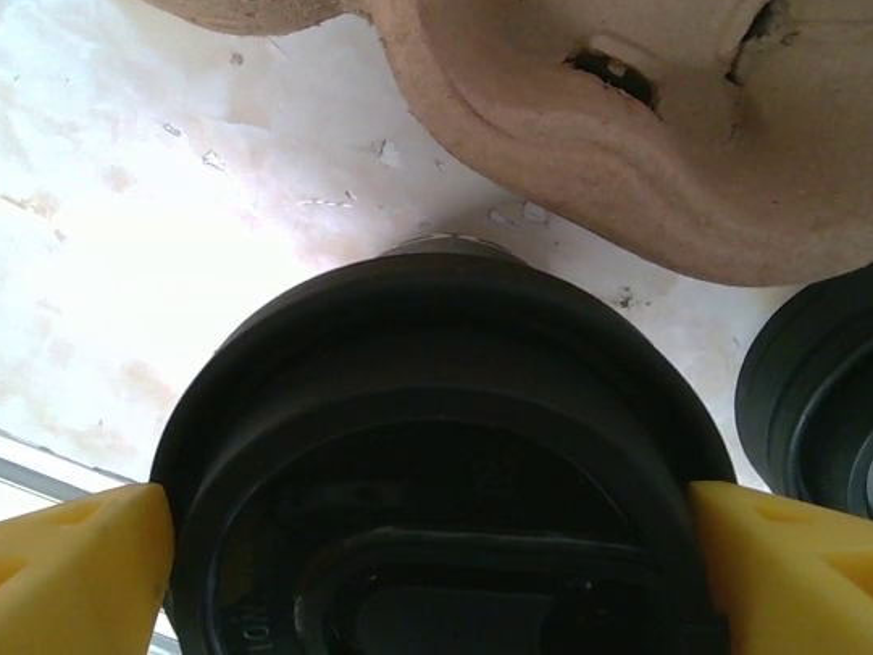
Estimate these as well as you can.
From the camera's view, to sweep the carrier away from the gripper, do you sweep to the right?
yes

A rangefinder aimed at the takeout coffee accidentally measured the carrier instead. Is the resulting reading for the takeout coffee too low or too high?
too high

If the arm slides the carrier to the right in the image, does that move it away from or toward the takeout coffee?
away from

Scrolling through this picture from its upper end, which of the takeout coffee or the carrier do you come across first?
the carrier

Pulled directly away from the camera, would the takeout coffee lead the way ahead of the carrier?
no

